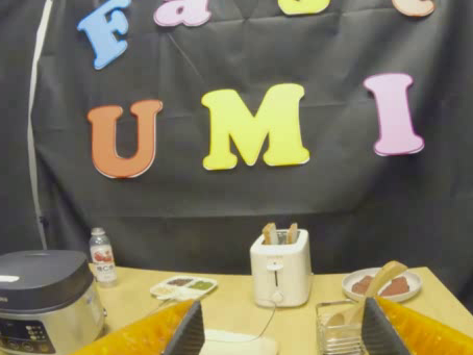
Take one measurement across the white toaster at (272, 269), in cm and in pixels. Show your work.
Real span ≈ 13.9 cm
Edge pixels: (251, 271), (310, 266)
Span in pixels = √((310 − 251)² + (271 − 266)²) = 59 px
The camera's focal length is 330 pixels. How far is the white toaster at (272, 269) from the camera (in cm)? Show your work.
Distance = focal length × real span ÷ span in pixels = 330 × 13.9 ÷ 59 = 77.7 cm
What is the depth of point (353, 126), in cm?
108.0
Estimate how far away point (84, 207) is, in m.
1.150
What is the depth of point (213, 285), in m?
0.874
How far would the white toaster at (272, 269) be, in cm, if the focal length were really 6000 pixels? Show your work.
Distance = focal length × real span ÷ span in pixels = 6000 × 13.9 ÷ 59 = 1413.6 cm
